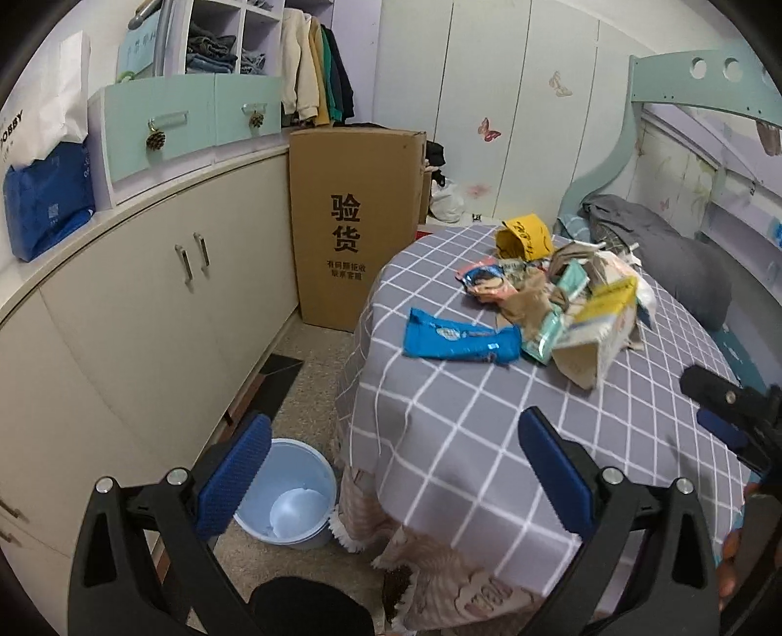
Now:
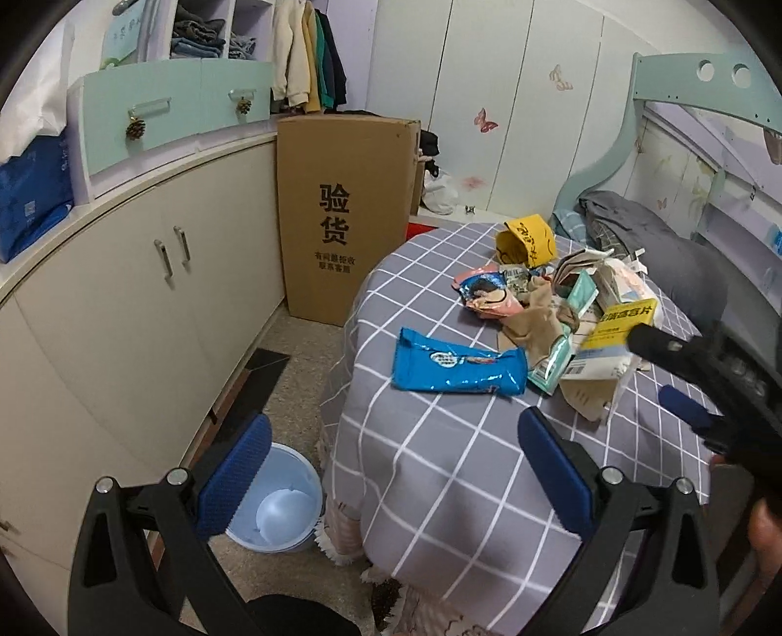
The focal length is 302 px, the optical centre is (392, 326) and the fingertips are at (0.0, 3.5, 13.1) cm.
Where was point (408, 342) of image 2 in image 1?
[417, 319]
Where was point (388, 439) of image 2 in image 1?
[401, 396]
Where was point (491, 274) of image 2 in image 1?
[491, 266]
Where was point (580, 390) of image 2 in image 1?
[572, 362]
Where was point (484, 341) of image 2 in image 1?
[484, 321]
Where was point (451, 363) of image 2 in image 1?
[455, 337]
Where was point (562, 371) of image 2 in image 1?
[555, 343]
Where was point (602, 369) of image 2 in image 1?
[587, 335]
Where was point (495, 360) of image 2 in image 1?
[493, 335]
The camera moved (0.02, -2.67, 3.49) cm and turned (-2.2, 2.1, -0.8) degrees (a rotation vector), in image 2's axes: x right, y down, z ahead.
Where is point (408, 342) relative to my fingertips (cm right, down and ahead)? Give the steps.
Match in image 1: (417, 319)
Lens distortion: small
With the camera's turn undone = (417, 319) rotated by (2.2, -2.1, 0.8) degrees = (406, 308)
Disparity in y = 308 - 342 = -34 px
Pixels from centre = 308 - 326 = -18 px
Depth = (focal length * move down - pixels from centre * move ahead) / disparity = (302 * (-2.67) - (-18) * 3.49) / (-34) = (-806.34 - (-62.82)) / (-34) = -743.52 / (-34) = 21.9 cm
Right of the camera = (x - centre x) * depth / focal length = (408 - 392) * 21.9 / 302 = 1.2 cm
Down from the camera = (y - centre y) * depth / focal length = (342 - 326) * 21.9 / 302 = 1.2 cm
Offset = (right, down, depth) - fingertips = (1.2, 1.2, 21.9) - (0.0, 3.5, 13.1) = (1.2, -2.3, 8.8) cm
Between the fingers? no
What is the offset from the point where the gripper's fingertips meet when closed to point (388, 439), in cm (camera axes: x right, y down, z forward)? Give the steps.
Match in image 1: (401, 396)
Lens distortion: too large to triangulate
Depth ≈ 16.9 cm
Right of the camera ≈ -0.2 cm
Down from the camera ≈ 6.6 cm
Offset = (right, down, depth) - fingertips = (-0.2, 6.6, 16.9) - (0.0, 3.5, 13.1) = (-0.2, 3.1, 3.8) cm
Between the fingers? no
